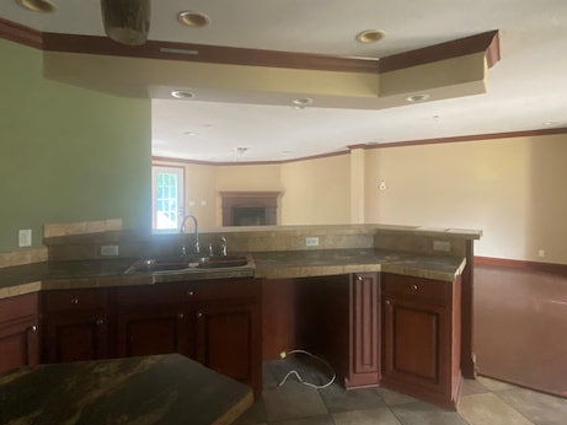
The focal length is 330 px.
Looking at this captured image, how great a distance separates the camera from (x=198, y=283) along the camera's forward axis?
2.09 m

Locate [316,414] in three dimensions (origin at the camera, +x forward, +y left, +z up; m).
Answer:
(2.16, -0.21, -1.27)

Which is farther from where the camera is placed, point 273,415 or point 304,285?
point 304,285

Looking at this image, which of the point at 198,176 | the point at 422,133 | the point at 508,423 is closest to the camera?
the point at 508,423

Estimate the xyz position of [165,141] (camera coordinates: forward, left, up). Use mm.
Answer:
(6320, 2251, 1367)

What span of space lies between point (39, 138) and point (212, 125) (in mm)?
2703

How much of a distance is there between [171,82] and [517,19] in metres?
2.29

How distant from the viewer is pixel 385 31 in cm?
211

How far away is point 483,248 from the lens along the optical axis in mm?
6095

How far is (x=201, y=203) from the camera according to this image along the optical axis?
966 centimetres

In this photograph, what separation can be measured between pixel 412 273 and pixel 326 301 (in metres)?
0.74

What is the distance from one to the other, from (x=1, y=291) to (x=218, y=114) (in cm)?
300

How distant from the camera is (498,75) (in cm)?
286

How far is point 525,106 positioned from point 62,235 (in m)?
4.96

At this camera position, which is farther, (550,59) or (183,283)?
(550,59)

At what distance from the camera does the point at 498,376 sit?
255 cm

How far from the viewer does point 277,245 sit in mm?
2801

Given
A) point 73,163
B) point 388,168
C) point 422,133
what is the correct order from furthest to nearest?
point 388,168 → point 422,133 → point 73,163

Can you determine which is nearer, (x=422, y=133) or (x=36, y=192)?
(x=36, y=192)

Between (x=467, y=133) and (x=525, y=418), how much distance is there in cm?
487

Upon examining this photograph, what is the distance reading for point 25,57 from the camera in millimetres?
2182

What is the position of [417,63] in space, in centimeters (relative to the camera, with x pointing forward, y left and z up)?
(242, -100, 112)

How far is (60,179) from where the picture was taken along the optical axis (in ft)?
8.04
